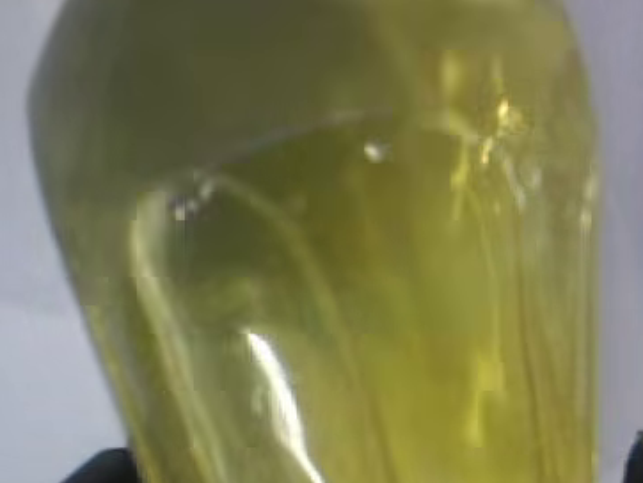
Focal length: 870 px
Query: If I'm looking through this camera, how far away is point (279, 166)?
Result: 133mm
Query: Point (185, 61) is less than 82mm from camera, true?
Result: No
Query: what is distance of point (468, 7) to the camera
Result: 130mm
